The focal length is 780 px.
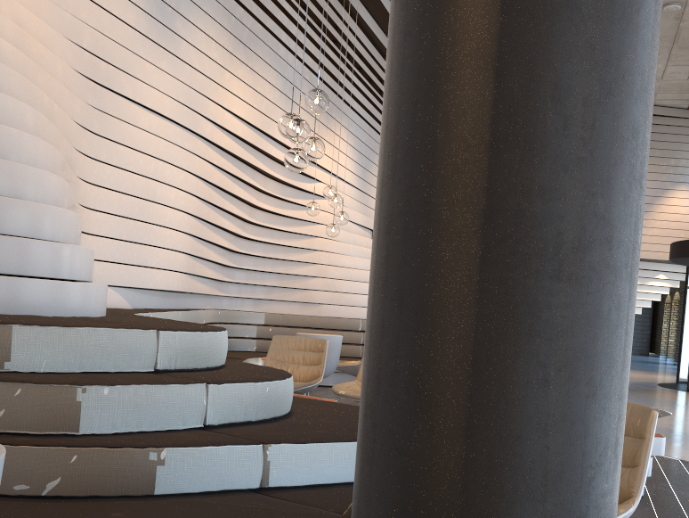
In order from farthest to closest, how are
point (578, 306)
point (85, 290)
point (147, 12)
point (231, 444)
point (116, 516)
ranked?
1. point (147, 12)
2. point (85, 290)
3. point (231, 444)
4. point (116, 516)
5. point (578, 306)

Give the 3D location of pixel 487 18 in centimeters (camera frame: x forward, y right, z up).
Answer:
(98, 17, 29)

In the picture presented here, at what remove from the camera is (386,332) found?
1.03 m

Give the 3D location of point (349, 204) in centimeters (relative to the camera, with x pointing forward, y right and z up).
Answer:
(1181, 8, 79)

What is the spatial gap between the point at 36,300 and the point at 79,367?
759 mm

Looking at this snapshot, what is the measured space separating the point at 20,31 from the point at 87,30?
1.02m

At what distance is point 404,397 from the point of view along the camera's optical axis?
0.99m

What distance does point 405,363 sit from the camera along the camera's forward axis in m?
1.00

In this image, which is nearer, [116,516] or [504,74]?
[504,74]

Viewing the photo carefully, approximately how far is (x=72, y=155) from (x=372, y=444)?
4779 millimetres

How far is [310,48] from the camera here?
391 inches

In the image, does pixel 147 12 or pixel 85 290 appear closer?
pixel 85 290

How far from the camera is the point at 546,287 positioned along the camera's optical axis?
3.10 feet

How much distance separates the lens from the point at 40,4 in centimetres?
521

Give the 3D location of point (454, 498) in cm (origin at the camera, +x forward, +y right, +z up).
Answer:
(94, 14, -29)

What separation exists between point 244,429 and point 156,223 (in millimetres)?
3958

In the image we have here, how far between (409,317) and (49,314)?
294 centimetres

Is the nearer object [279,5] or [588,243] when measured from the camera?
[588,243]

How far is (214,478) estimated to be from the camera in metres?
2.65

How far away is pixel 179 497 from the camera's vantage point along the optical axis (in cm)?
259

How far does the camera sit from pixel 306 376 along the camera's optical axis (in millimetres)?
6887

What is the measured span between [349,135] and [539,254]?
35.5 feet

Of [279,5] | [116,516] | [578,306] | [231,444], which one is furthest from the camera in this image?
[279,5]
